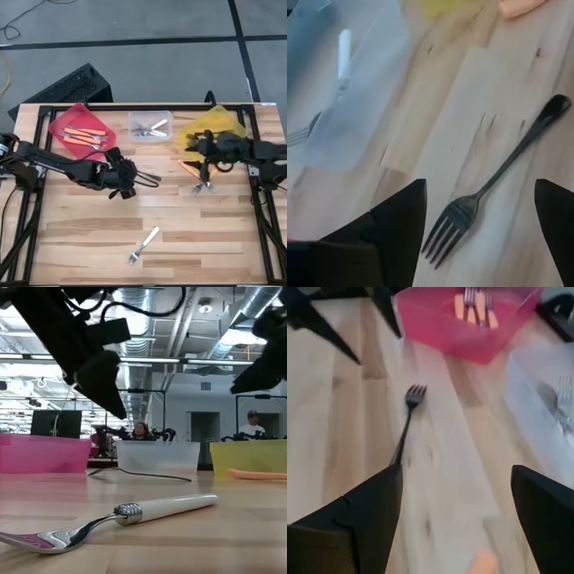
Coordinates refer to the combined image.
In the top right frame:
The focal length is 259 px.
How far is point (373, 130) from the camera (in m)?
0.268
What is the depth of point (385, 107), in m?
0.275
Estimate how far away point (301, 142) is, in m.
0.284
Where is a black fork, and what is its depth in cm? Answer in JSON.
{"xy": [502, 171], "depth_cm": 20.8}
